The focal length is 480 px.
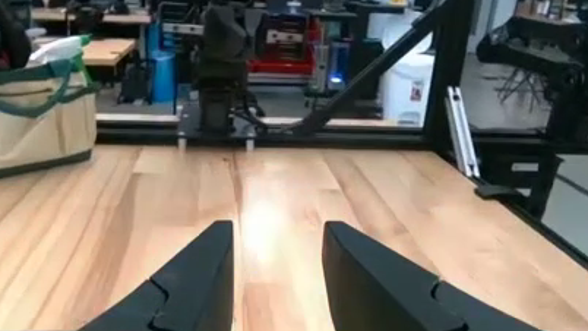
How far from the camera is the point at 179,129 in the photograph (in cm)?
74.3

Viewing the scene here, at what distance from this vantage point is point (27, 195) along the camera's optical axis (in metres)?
0.534

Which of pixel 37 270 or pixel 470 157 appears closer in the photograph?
pixel 37 270

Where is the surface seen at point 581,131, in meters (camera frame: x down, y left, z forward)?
(-0.058, -0.478, 0.851)

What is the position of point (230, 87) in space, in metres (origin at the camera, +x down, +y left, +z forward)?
(-0.121, 0.100, 0.729)

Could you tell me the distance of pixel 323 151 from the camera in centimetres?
77.4

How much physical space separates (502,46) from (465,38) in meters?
0.316

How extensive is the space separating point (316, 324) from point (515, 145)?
0.588 m

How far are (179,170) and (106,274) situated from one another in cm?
26.2

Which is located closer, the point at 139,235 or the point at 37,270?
the point at 37,270

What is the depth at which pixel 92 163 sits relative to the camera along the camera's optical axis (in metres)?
0.646

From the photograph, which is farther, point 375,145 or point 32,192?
point 375,145

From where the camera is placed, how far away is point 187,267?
0.259ft

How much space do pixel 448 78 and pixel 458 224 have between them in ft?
0.972

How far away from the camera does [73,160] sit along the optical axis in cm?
63.5

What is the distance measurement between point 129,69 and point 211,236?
229.7 cm

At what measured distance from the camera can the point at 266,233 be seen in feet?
1.649

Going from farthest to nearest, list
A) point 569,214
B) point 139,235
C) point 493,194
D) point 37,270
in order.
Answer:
point 569,214
point 493,194
point 139,235
point 37,270

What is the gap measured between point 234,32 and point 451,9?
36.9 centimetres

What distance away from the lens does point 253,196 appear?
0.585m

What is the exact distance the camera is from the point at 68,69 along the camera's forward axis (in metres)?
0.573

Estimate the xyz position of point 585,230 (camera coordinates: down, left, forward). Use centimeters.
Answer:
(32.9, -146.1, 256.6)

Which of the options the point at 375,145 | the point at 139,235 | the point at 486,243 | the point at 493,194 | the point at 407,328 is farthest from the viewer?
the point at 375,145
